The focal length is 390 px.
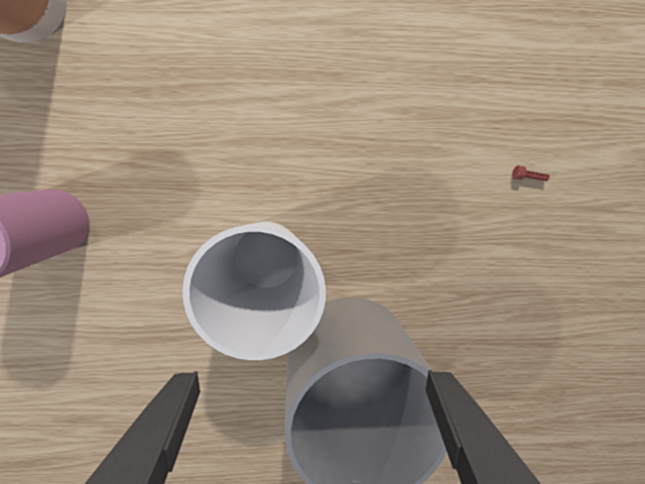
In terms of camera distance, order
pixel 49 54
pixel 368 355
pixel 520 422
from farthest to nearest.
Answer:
pixel 520 422 → pixel 49 54 → pixel 368 355

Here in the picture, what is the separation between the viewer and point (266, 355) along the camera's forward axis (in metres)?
0.20

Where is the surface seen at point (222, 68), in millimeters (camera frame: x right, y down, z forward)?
(-62, -107, 243)

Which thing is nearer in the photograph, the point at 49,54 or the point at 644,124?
the point at 49,54

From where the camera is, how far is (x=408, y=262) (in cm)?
27.6

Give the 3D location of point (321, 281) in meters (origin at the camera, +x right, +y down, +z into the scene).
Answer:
(0.000, 0.019, 0.191)

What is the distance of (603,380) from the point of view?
0.31 meters

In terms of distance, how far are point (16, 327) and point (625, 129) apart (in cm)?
43.4

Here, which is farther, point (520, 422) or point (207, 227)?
point (520, 422)

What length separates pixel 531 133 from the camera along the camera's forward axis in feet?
0.87

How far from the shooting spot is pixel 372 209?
0.27 metres

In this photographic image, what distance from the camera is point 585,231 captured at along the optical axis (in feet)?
0.92

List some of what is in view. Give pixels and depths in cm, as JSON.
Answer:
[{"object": "bolt", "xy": [523, 173], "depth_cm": 26.0}, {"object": "cylinder", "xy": [38, 227], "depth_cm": 20.4}, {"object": "cup", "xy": [254, 291], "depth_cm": 25.9}, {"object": "mug", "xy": [360, 400], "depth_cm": 29.0}]

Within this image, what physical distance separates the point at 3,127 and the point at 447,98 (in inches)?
10.95

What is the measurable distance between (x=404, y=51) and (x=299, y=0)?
0.07 m

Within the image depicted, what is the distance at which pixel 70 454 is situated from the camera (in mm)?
286

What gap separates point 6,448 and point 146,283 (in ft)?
0.53

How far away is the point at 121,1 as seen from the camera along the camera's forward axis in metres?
0.23
